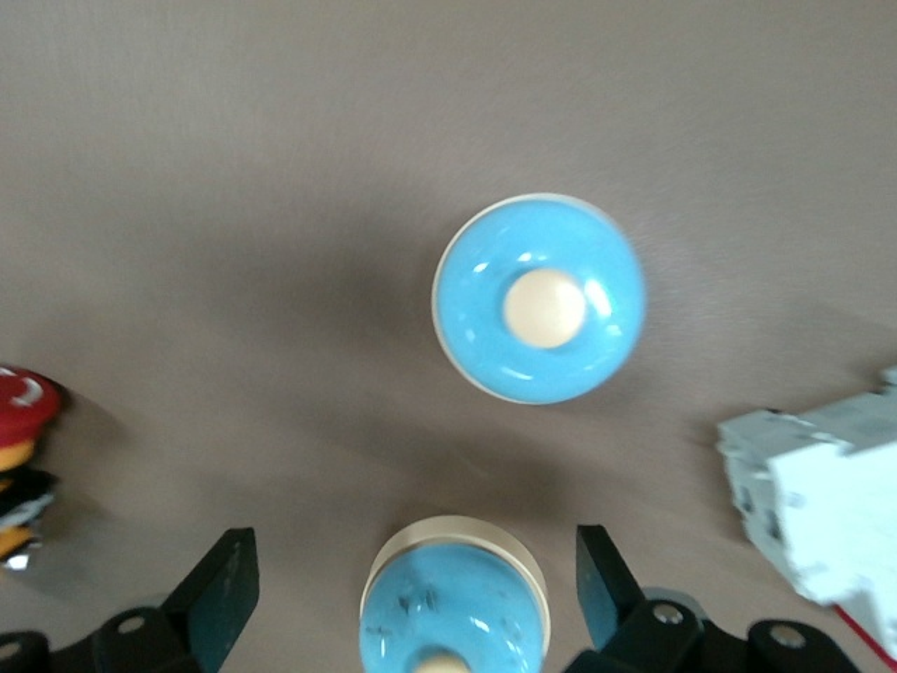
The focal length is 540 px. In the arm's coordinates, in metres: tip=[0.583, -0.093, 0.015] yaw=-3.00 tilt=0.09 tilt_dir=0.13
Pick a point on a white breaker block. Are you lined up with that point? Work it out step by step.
White breaker block: pixel (815, 473)
Spot straight below the gripper: (425, 503)
Offset right in the picture ≈ 0.109 m
Offset up in the picture ≈ 0.025 m
Picture right, in the arm's axes = (cos(yaw), sin(yaw)) = (cos(-3.00), sin(-3.00)) = (-0.990, -0.141)
Picture up, in the arm's axes = (-sin(yaw), cos(yaw)) = (0.141, -0.990)
Move = offset right × picture right + offset up × picture up = 0.109 × (-0.990, -0.141) + 0.025 × (0.141, -0.990) = (-0.104, -0.040) m
Goal = tip + move = (0.583, -0.093) + (-0.104, -0.040) = (0.479, -0.133) m
Length of the move = √((-0.104)² + (-0.040)²) = 0.111 m
Lined up (within 0.02 m)? 0.111 ≥ 0.02, so no
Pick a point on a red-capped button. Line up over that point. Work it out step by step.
Red-capped button: pixel (30, 398)
Spot straight below the gripper: (425, 503)
Offset right in the picture ≈ -0.131 m
Offset up in the picture ≈ 0.039 m
Picture right, in the arm's axes = (cos(yaw), sin(yaw)) = (cos(-3.00), sin(-3.00)) = (-0.990, -0.141)
Picture up, in the arm's axes = (-sin(yaw), cos(yaw)) = (0.141, -0.990)
Move = offset right × picture right + offset up × picture up = -0.131 × (-0.990, -0.141) + 0.039 × (0.141, -0.990) = (0.135, -0.020) m
Goal = tip + move = (0.583, -0.093) + (0.135, -0.020) = (0.718, -0.113) m
Length of the move = √(0.135² + (-0.020)²) = 0.136 m
Lined up already (within 0.02 m)? 0.136 ≥ 0.02, so no
